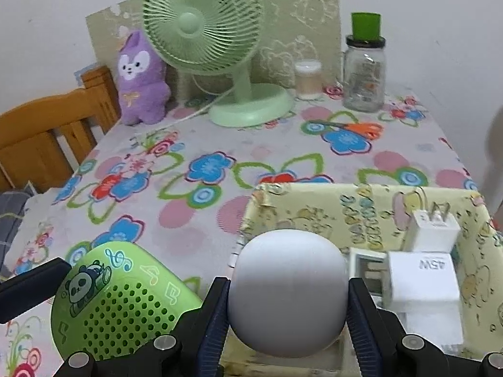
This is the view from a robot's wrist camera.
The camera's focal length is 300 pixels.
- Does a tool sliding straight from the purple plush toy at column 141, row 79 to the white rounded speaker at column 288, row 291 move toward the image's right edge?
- yes
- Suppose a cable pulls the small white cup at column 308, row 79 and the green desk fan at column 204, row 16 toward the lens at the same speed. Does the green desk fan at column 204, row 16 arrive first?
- yes
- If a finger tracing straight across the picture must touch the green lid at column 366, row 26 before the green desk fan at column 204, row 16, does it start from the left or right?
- right
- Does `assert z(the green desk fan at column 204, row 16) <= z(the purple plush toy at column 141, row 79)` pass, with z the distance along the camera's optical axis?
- yes
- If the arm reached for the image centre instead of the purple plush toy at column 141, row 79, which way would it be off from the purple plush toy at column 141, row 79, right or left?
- right
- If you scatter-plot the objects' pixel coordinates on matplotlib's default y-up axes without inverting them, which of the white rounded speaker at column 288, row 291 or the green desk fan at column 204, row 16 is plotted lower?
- the green desk fan
